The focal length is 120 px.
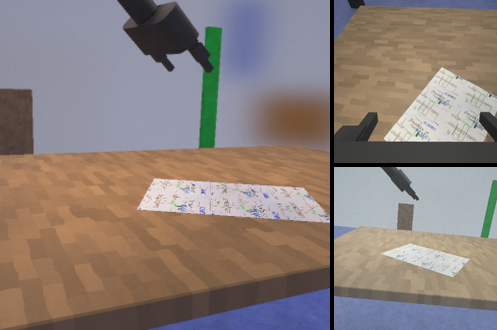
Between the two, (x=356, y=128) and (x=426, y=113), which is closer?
(x=356, y=128)

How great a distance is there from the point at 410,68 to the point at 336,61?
0.976ft

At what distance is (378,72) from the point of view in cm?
42.3

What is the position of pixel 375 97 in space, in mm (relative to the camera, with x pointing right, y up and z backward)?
(-127, -53, -371)

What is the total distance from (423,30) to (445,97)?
13.45 inches

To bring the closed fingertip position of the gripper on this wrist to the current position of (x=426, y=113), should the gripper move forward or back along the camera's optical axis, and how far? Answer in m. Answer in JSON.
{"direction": "forward", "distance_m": 0.217}

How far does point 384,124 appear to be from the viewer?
12.90 inches

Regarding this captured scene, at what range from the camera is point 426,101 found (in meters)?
0.359

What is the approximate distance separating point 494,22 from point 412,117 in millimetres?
586

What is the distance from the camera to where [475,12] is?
0.605 metres

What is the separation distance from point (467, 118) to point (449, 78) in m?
0.138

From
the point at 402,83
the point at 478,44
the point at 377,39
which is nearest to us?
the point at 402,83

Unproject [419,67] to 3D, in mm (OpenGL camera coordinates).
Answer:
(14, 51, -429)

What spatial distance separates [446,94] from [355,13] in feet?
2.158

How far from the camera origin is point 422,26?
22.02 inches

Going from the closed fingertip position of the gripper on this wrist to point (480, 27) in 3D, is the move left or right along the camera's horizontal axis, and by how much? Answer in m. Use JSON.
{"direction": "right", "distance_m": 0.288}

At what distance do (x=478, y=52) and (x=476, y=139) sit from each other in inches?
12.49

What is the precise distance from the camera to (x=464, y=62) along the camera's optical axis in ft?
1.421

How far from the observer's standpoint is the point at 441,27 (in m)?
0.549

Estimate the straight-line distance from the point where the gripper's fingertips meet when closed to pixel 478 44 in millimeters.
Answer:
472

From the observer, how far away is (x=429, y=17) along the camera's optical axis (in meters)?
0.593

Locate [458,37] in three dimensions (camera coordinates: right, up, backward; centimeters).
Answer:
(18.7, 18.9, -50.6)

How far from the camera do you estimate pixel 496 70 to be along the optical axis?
41.1 centimetres

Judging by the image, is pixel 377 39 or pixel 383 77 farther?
pixel 377 39

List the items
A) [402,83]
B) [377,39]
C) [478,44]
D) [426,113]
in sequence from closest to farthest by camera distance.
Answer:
[426,113], [402,83], [478,44], [377,39]

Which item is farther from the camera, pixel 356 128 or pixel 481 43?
pixel 481 43

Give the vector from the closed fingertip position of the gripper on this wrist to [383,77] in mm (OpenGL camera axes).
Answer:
(-127, 51, -289)
